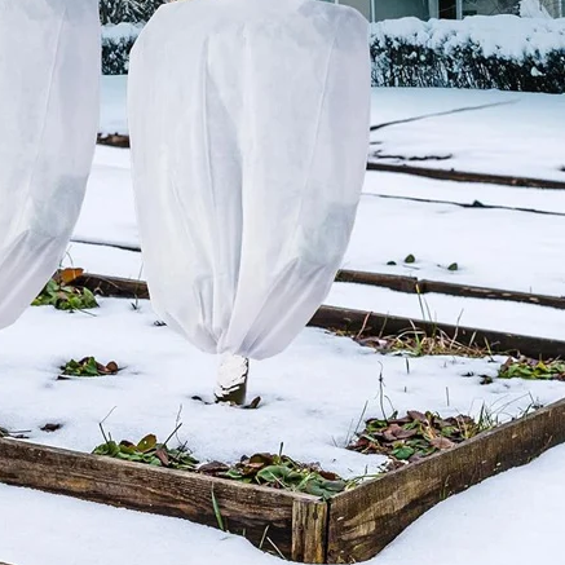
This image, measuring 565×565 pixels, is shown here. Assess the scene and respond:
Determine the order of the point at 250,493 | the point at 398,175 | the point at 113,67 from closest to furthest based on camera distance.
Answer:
the point at 250,493 → the point at 398,175 → the point at 113,67

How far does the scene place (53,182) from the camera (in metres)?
4.22

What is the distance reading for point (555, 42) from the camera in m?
15.4

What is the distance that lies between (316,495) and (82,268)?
2771mm

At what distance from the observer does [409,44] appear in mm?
16919

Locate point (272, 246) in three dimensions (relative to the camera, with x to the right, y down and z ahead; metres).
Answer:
(-0.03, -0.11, 3.75)

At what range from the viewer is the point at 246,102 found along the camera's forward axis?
12.2 feet

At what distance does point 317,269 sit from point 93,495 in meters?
0.94

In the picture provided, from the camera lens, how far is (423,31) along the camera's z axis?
1677 cm

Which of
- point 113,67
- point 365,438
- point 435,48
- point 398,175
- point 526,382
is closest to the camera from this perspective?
point 365,438

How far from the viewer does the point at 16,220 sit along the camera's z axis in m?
4.15

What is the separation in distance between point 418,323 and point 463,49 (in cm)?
1183

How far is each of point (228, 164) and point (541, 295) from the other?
2379mm

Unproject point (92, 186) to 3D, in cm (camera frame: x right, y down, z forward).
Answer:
(-130, -66, 874)

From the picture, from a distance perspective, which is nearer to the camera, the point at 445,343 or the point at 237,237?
the point at 237,237

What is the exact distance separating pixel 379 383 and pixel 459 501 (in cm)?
94

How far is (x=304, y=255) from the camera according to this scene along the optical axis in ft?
12.4

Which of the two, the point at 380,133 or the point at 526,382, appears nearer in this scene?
the point at 526,382

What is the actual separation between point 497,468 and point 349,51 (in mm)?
1279

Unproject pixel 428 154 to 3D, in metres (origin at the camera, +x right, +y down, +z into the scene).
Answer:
(1.18, -1.04, 10.50)

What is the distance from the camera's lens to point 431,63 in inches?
662

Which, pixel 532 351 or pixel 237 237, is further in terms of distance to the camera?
pixel 532 351

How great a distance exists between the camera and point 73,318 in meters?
5.22
